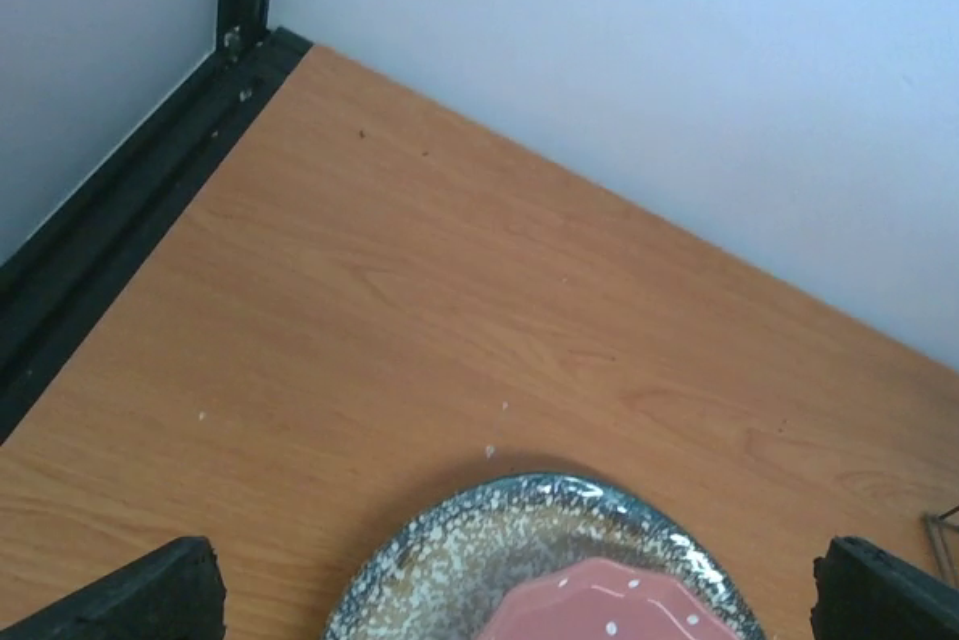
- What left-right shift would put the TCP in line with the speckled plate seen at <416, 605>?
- left by 4.9 centimetres
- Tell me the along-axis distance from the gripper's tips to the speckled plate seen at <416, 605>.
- 15.5 centimetres
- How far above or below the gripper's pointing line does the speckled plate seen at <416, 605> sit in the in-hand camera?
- down by 17.4 centimetres
